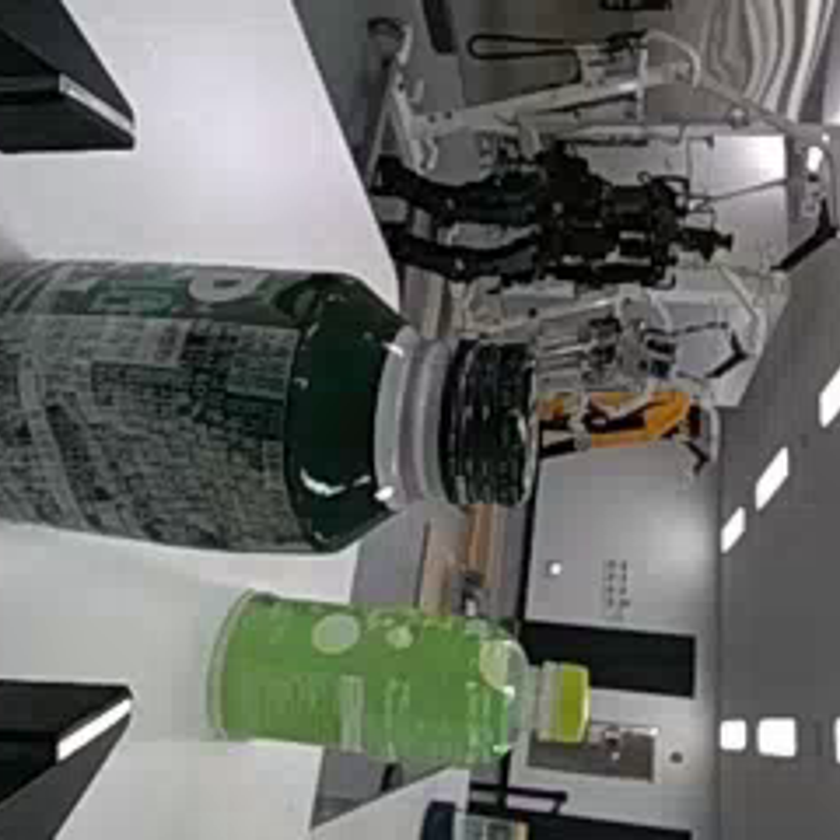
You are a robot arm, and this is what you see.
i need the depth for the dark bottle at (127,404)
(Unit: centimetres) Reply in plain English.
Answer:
In this image, the depth of the dark bottle at (127,404) is roughly 15.7 cm.
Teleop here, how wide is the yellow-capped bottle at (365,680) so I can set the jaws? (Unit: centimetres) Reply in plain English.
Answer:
The physical width of the yellow-capped bottle at (365,680) comes out to 5.6 cm.
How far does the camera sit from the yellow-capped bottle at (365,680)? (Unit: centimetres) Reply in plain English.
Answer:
From the lens, the yellow-capped bottle at (365,680) is about 29.4 cm away.
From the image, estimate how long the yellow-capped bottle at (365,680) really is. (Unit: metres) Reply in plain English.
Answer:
Measured end to end, the yellow-capped bottle at (365,680) is approximately 0.148 m.
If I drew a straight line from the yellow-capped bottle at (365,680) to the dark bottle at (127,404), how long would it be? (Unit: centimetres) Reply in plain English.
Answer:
In the real scene, the yellow-capped bottle at (365,680) and the dark bottle at (127,404) are separated by 17.5 cm, point to point.
